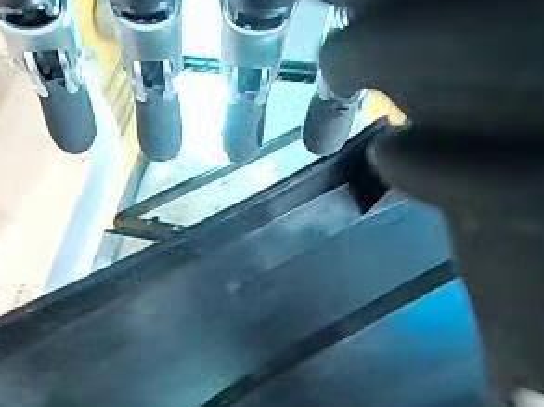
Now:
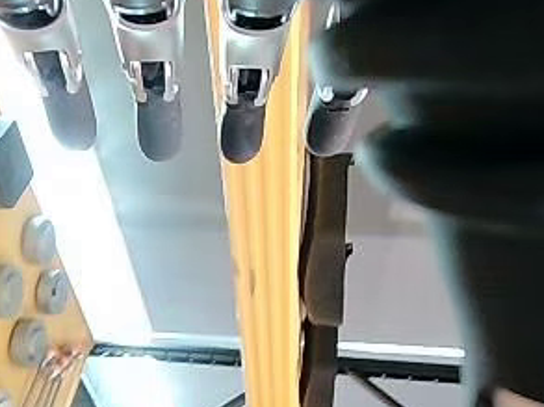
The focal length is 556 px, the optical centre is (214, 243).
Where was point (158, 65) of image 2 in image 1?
on the gripper
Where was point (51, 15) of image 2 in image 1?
on the gripper
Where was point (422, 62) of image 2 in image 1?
on the gripper
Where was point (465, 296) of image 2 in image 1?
on the gripper
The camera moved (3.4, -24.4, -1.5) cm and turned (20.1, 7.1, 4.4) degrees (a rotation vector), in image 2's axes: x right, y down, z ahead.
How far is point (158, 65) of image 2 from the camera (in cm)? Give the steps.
Same point in image 1: it moves with the camera, so can't triangulate
Depth: about 15.0 cm
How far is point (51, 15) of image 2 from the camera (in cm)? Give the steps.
Same point in image 1: it moves with the camera, so can't triangulate
Depth: about 12.3 cm
